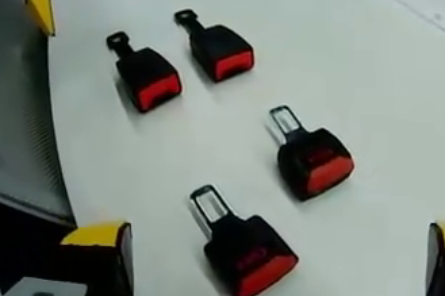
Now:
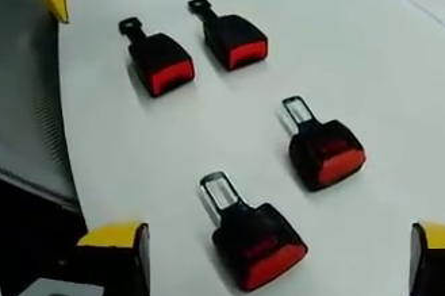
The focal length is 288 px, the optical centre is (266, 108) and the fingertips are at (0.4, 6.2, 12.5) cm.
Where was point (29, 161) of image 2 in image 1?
[24, 182]
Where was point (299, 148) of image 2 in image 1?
[287, 158]
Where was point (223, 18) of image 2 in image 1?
[209, 29]
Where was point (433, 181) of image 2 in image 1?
[425, 184]
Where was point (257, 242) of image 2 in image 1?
[248, 254]
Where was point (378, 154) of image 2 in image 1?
[366, 159]
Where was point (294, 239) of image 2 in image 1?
[284, 250]
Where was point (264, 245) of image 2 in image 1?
[255, 256]
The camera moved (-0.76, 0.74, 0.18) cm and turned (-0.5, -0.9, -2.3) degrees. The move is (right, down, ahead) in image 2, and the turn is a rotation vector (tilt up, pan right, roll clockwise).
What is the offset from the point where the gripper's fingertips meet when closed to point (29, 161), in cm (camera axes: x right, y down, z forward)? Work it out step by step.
In image 1: (24, 182)
Lens distortion: too large to triangulate
Depth by eye ≈ 17.9 cm
Right of the camera ≈ -20.1 cm
Down from the camera ≈ 4.5 cm
From the fingertips = (right, down, depth) - fingertips = (-20.1, 4.5, 17.9) - (0.4, 6.2, 12.5) = (-20.5, -1.7, 5.4) cm
Between the fingers? no
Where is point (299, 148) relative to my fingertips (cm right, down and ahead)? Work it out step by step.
In image 1: (287, 158)
Lens distortion: small
Corrected for the turn = (287, 158) rotated by (0.5, 0.9, 2.3) degrees = (290, 156)
Shift in x = 290 - 299 = -9 px, too small to triangulate
Depth by eye ≈ 22.7 cm
Right of the camera = (x - centre x) * depth / focal length = (299 - 266) * 22.7 / 288 = 2.6 cm
Down from the camera = (y - centre y) * depth / focal length = (148 - 108) * 22.7 / 288 = 3.2 cm
From the fingertips = (right, down, depth) - fingertips = (2.6, 3.2, 22.7) - (0.4, 6.2, 12.5) = (2.2, -3.0, 10.2) cm
Between the fingers? no
